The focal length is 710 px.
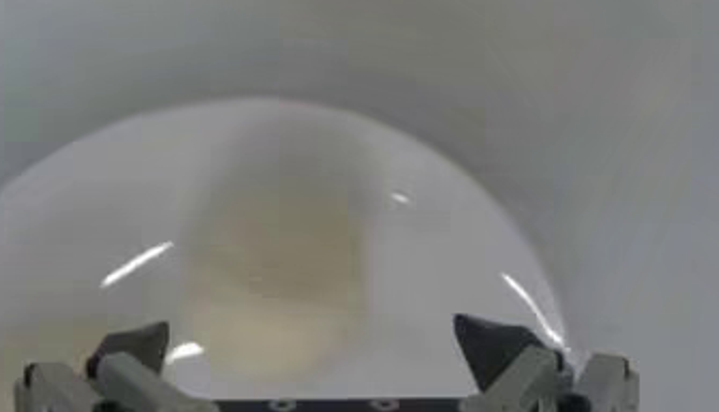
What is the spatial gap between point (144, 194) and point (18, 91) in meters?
0.068

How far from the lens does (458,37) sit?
0.346 meters

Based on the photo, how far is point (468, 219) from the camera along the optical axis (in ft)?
1.069

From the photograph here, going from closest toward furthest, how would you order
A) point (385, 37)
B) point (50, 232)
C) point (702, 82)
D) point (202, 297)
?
point (50, 232)
point (202, 297)
point (385, 37)
point (702, 82)

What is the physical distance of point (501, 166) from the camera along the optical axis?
0.357 m

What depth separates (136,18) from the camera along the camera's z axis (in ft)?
0.953

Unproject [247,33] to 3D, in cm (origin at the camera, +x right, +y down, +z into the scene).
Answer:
(-5.0, -7.7, 30.9)

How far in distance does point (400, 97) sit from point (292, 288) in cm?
10.3

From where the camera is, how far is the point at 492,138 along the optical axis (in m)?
0.355

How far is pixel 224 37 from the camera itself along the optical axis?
305mm

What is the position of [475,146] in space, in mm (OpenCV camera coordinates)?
(55, -29, 351)

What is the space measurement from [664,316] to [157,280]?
26.8cm

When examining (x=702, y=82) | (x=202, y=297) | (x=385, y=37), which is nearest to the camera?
(x=202, y=297)

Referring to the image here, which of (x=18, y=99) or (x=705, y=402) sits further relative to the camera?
(x=705, y=402)

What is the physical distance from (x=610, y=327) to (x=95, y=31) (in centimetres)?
29.2

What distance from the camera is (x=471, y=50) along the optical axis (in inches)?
13.73

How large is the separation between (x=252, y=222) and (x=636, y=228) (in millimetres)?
208

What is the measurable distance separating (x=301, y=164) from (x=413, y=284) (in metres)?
0.079

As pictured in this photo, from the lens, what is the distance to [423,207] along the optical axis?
322 mm

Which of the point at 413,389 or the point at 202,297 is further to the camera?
the point at 413,389

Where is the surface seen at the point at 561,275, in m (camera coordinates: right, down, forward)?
(0.100, 0.035, 0.372)

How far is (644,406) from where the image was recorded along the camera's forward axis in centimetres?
39.3

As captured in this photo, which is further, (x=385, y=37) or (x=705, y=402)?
(x=705, y=402)
